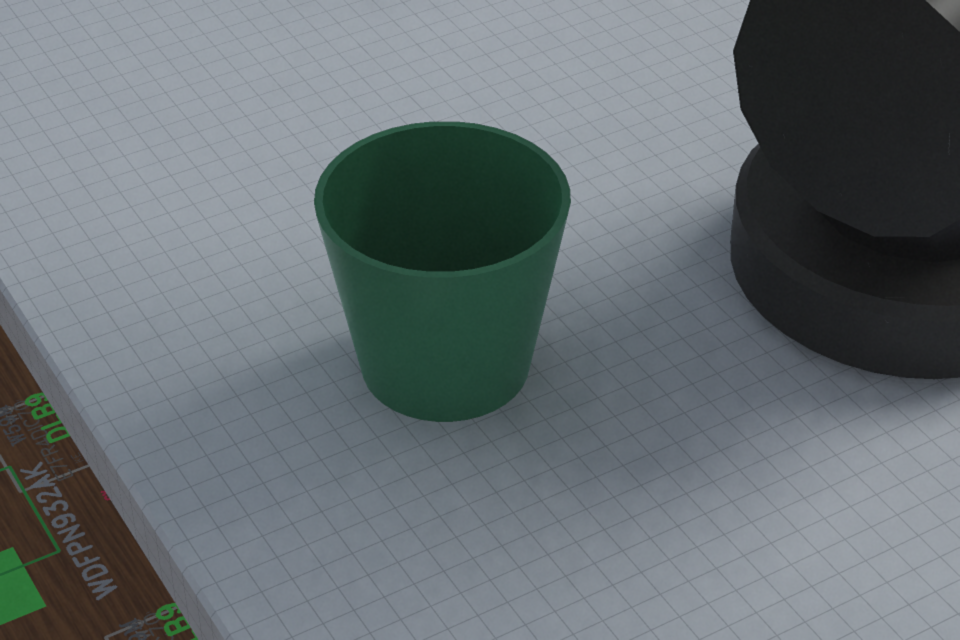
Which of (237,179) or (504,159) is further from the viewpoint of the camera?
(237,179)

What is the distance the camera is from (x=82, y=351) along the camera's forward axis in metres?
0.767

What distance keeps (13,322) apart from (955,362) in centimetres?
35.3

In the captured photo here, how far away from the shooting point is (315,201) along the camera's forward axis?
709mm

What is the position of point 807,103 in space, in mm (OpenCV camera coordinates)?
(113, -75, 717)

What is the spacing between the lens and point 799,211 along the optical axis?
77.3cm

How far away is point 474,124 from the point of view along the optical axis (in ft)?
2.436

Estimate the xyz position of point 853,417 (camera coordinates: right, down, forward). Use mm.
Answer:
(133, 35, 740)

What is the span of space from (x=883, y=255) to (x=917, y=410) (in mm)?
58

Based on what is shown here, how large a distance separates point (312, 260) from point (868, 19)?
0.242 meters

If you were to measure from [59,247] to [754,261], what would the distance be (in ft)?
0.886

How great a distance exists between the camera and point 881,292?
0.737 meters

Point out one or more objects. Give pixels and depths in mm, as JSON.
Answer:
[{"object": "cup", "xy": [443, 225], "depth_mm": 762}]

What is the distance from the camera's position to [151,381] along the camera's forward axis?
755 mm

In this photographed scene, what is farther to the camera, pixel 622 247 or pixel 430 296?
pixel 622 247

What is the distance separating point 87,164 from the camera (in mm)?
855

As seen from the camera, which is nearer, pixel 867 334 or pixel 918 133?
pixel 918 133

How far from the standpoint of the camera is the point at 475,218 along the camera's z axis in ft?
2.489
